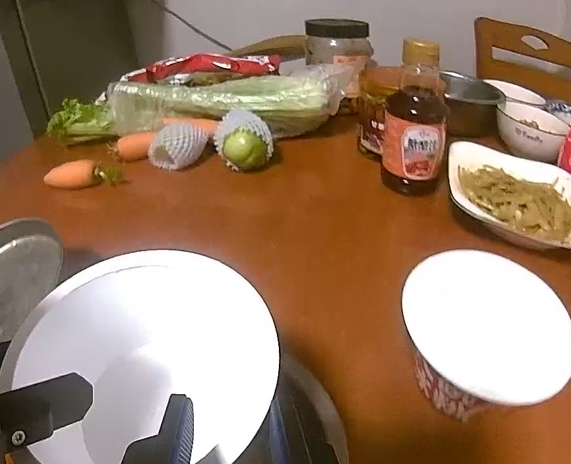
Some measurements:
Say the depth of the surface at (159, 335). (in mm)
158 millimetres

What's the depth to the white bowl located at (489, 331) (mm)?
202 millimetres

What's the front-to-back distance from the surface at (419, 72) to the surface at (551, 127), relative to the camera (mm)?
145 millimetres

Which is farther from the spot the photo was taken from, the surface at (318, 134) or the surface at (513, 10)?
the surface at (513, 10)

